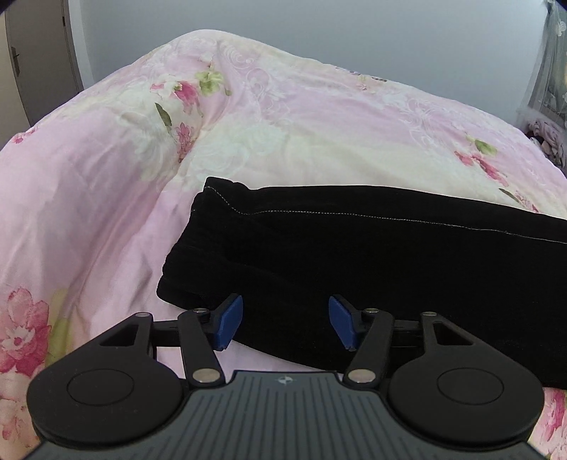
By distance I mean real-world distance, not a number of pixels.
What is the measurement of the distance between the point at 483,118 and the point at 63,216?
86.9 centimetres

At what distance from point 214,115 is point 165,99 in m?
0.09

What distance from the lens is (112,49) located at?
131.9 centimetres

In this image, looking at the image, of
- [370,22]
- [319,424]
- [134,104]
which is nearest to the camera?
[319,424]

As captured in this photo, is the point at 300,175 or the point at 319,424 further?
the point at 300,175

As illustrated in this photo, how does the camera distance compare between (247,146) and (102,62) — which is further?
(102,62)

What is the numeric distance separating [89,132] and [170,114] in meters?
0.12

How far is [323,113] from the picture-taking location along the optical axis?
0.40 metres

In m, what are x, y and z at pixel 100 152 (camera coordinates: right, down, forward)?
(-0.194, -0.088, 0.224)

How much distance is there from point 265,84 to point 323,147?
22.6 centimetres

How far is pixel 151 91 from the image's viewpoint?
323 millimetres

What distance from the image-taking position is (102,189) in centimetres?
22.1

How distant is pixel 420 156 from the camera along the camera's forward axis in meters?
0.34

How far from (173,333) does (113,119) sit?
28.8 centimetres

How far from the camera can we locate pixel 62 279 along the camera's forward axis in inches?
6.64

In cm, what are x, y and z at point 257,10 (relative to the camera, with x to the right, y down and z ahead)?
(-14.6, -127.0, 109.6)

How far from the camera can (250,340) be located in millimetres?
181

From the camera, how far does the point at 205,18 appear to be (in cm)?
115.2

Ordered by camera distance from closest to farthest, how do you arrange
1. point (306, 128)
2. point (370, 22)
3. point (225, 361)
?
point (225, 361) → point (306, 128) → point (370, 22)

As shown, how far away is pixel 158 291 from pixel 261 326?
0.09 m

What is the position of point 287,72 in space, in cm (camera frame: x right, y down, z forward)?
(0.8, -34.8, 49.2)

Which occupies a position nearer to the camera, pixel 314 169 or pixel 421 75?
pixel 314 169

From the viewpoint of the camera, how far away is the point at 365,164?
0.32 metres
